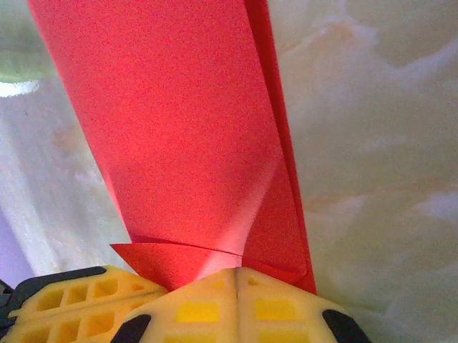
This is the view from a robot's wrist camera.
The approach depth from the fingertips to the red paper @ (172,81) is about 1.5 centimetres.
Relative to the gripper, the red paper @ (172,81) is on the left.
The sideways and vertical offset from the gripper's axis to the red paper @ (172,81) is 1.9 centimetres to the left and 6.2 centimetres up.
